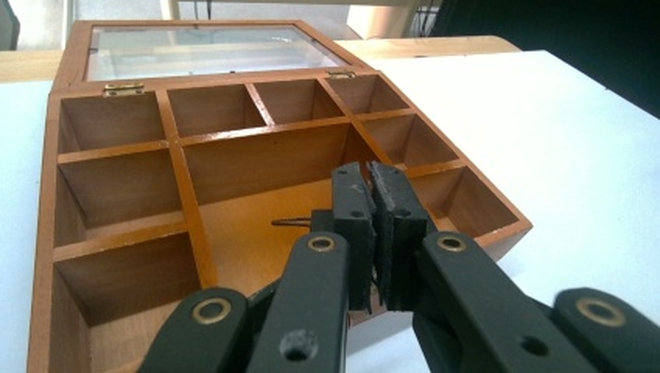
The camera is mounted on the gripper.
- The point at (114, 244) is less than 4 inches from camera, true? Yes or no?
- No.
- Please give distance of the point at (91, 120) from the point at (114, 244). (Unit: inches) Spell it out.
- Five inches.
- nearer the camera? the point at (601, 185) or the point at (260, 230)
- The point at (260, 230).
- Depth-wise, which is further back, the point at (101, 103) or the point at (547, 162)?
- The point at (547, 162).
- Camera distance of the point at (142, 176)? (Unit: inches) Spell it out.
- Eight inches.
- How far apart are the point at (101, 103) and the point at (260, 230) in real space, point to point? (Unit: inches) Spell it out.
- Five inches.
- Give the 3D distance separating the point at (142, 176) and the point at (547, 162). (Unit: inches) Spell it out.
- Fifteen inches.
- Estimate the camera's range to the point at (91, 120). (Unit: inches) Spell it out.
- Nine inches.
